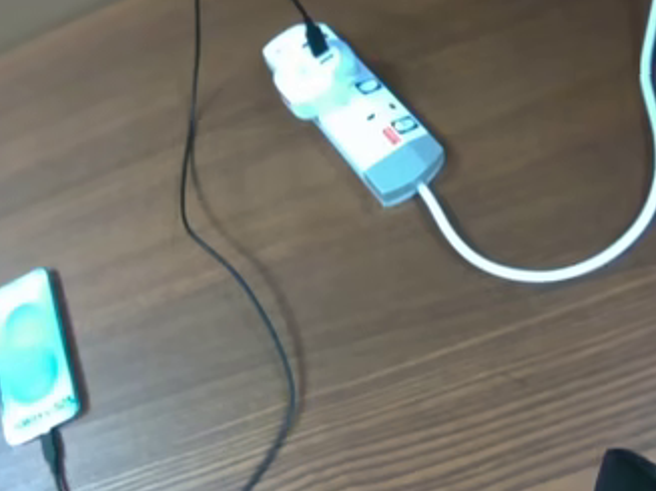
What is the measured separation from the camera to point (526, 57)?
0.577 meters

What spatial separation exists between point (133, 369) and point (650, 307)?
39.3 cm

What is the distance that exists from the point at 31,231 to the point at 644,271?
20.80 inches

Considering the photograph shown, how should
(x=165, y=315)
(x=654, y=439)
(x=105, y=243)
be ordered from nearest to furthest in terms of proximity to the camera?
(x=654, y=439)
(x=165, y=315)
(x=105, y=243)

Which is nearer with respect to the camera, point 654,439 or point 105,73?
point 654,439

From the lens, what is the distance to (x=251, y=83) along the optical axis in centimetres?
62.9

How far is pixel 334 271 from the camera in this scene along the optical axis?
0.527 meters

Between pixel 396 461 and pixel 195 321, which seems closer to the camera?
pixel 396 461

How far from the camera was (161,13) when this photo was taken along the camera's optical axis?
697mm

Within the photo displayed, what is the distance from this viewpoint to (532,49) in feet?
1.899

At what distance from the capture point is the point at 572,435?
44.4 centimetres

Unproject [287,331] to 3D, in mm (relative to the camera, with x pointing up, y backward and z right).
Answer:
(-68, -512, -32)

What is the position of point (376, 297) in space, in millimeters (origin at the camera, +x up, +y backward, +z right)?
(-40, -511, 36)

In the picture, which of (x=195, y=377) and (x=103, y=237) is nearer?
(x=195, y=377)

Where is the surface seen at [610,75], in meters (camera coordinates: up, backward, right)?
(0.141, -0.552, 0.232)

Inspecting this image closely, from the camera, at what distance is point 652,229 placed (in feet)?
1.607

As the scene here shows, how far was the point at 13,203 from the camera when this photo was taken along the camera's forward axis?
0.627 m

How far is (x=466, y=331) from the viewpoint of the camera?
1.594ft

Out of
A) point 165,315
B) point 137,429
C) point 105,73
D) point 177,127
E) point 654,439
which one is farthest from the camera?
point 105,73

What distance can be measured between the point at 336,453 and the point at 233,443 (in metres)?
0.078

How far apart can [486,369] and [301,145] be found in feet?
0.823

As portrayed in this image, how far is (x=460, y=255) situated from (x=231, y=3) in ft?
1.234

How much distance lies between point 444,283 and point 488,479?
143mm
